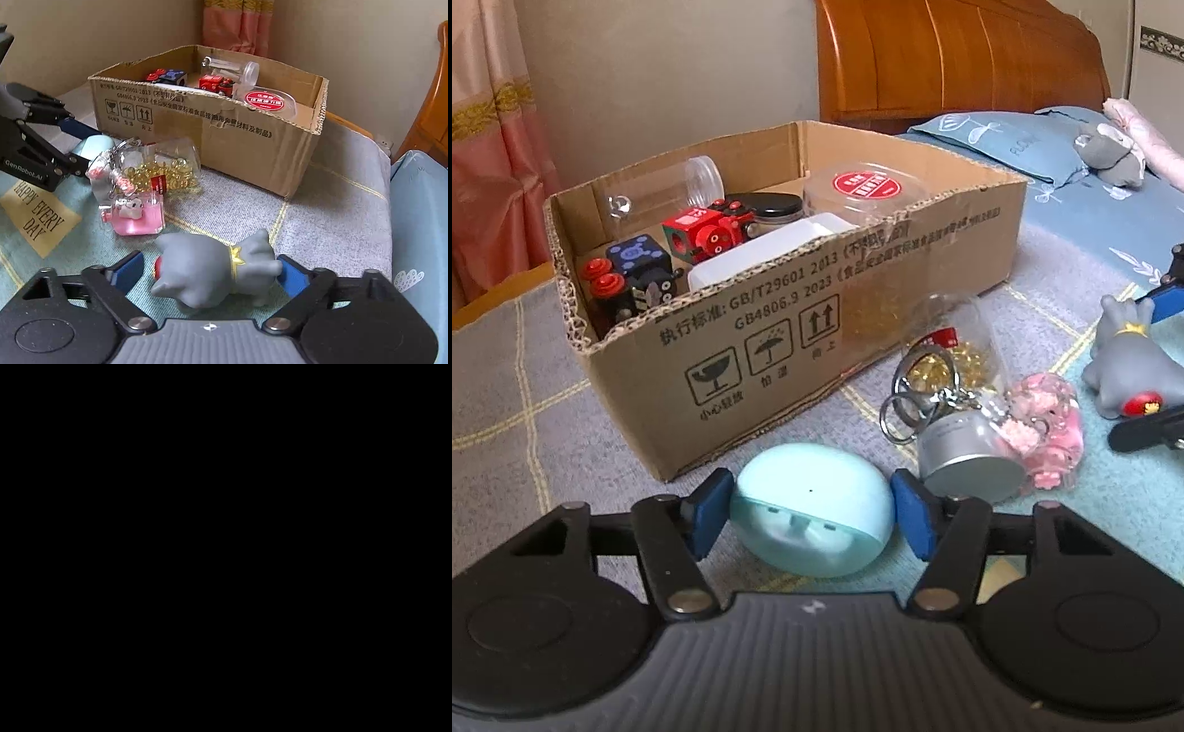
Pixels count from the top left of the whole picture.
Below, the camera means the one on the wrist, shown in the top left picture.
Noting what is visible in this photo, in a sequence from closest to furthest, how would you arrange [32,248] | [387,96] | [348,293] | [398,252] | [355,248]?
[348,293], [32,248], [355,248], [398,252], [387,96]

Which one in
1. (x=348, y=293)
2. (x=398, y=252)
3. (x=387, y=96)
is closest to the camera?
(x=348, y=293)

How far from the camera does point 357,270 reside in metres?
0.177

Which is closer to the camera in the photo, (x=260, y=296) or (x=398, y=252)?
(x=260, y=296)

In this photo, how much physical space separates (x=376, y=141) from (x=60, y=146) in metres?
1.181

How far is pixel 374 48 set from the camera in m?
0.711

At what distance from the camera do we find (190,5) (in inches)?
25.12

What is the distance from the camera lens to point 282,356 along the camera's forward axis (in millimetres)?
41

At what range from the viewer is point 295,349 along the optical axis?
43 mm

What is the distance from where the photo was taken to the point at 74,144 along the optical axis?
0.826 feet

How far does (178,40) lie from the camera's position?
0.689 meters

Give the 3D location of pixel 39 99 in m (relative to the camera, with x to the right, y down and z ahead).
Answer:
(-0.194, -0.094, 0.182)

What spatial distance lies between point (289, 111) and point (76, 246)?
0.805ft

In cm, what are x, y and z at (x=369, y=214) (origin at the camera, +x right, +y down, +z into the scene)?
(16.8, 3.3, 22.9)

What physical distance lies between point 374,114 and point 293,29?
1.691 ft

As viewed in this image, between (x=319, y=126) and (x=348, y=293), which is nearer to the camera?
(x=348, y=293)

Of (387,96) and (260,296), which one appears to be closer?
(260,296)

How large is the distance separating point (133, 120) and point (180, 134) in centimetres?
5.9

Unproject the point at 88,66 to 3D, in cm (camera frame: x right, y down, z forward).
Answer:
(-31.4, -28.2, 43.8)

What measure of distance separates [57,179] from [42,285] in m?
0.109

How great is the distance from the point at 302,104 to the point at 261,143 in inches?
9.69

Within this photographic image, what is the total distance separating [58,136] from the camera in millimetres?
261

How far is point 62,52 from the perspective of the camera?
0.354m
